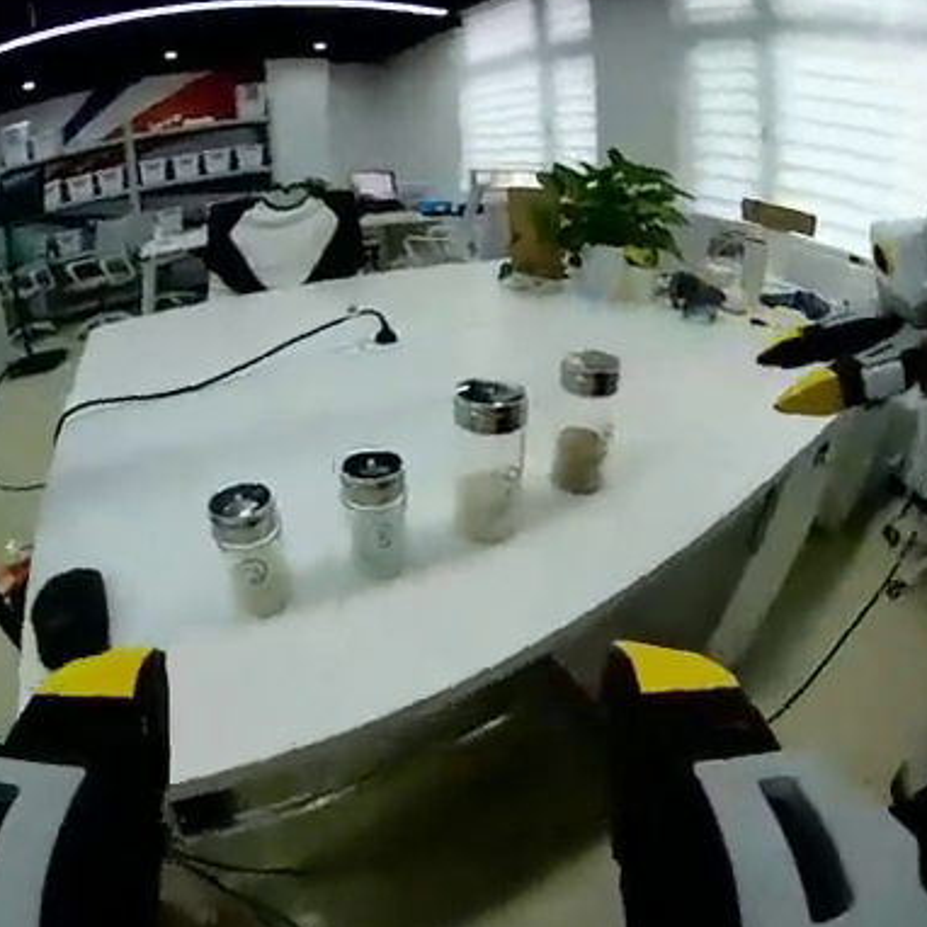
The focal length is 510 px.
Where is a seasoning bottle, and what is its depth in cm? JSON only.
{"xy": [488, 408], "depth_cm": 34.8}
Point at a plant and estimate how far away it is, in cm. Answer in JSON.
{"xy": [620, 205], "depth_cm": 101.5}
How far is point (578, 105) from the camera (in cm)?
275.9
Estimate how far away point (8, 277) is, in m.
3.230
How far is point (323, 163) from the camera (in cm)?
482.9
